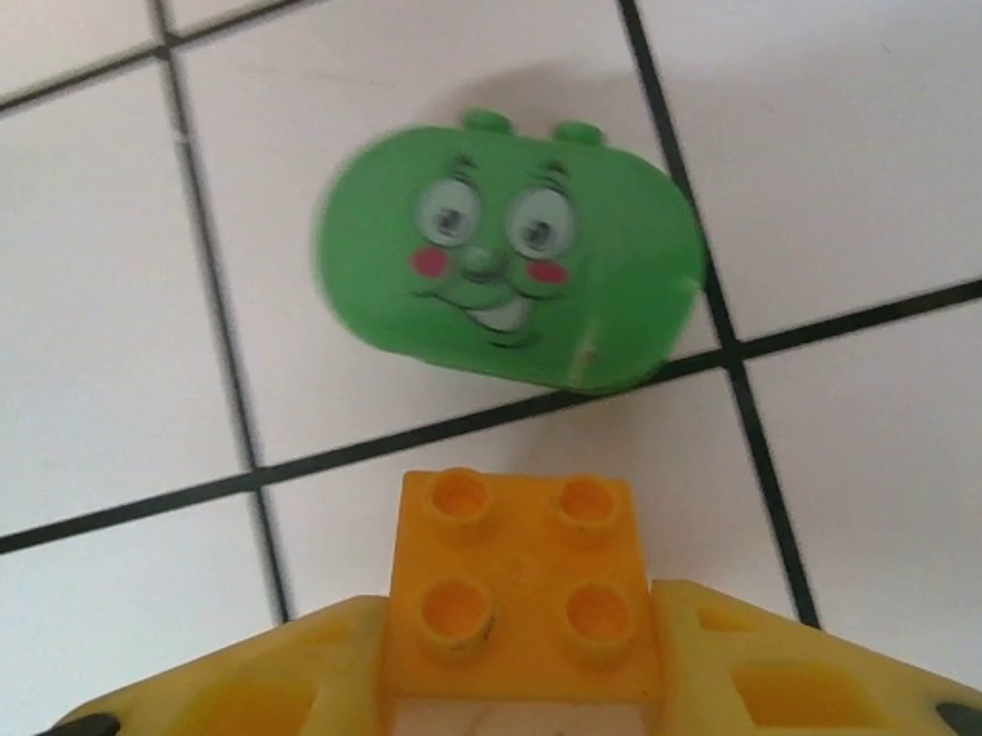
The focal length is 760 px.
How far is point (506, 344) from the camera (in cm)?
11.8
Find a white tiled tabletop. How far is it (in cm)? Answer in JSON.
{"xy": [44, 332], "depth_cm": 16.9}
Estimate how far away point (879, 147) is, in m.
0.141
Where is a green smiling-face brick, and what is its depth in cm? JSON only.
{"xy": [502, 256], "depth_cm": 11.9}
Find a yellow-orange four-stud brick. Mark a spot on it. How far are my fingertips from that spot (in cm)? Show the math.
Where the fingertips would meet: at (517, 636), depth ≈ 9.3 cm
Yellow-orange four-stud brick: at (517, 584), depth ≈ 8.8 cm
Ahead = object depth − fingertip depth = 8.8 − 9.3 = -0.5 cm
Right of the fingertips ≈ 0.0 cm
Down from the fingertips ≈ -0.8 cm
Straight-line distance = √(ahead² + right² + down²) = √((-0.5)² + 0.0² + (-0.8)²) = 0.9 cm
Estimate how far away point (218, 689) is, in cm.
6.9
